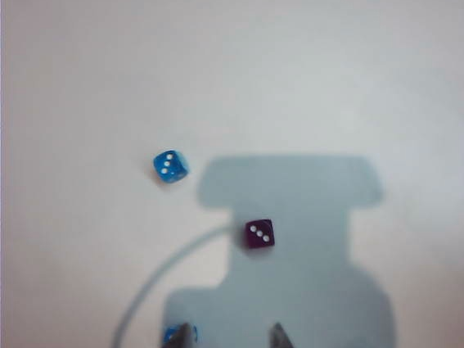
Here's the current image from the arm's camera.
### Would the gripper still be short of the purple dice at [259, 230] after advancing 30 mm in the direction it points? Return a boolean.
True

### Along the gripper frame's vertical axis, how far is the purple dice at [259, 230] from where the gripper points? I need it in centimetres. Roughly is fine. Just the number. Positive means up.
-2

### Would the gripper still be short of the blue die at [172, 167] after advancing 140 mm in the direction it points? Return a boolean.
False

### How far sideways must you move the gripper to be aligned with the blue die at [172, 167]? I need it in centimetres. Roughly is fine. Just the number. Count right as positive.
-4

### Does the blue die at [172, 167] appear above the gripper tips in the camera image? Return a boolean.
True

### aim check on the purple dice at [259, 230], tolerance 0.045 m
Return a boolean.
True

